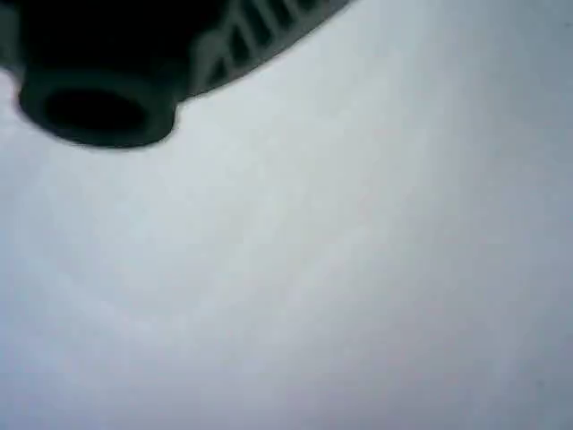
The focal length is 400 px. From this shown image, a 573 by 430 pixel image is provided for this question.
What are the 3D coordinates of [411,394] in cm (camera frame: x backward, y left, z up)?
(-27.4, -7.8, -12.1)

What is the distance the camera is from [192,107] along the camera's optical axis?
22.7cm

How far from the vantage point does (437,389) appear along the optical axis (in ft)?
0.902

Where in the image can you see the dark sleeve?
[94, 107]

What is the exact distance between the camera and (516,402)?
283 millimetres

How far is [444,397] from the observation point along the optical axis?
0.277m

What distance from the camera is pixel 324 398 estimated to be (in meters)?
0.269

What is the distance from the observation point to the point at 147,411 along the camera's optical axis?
0.260 meters

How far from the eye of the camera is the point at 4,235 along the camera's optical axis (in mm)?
232

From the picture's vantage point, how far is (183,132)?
0.756 feet
